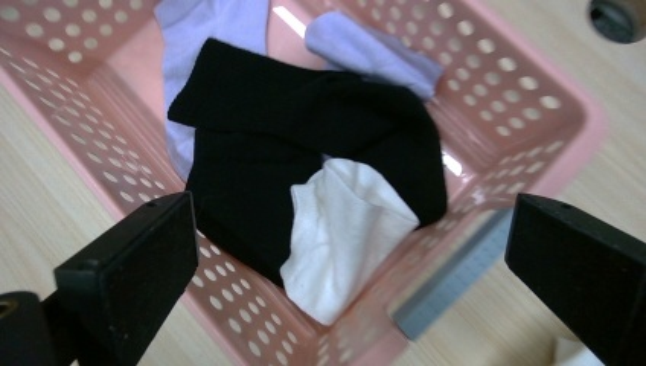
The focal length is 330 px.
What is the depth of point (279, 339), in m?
0.192
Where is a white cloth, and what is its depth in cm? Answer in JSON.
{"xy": [355, 218], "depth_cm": 18.8}
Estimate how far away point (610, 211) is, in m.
0.230
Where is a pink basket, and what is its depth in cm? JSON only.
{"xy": [521, 124], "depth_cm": 20.0}
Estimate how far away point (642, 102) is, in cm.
23.9
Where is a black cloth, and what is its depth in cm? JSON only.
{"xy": [275, 113], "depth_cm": 21.7}
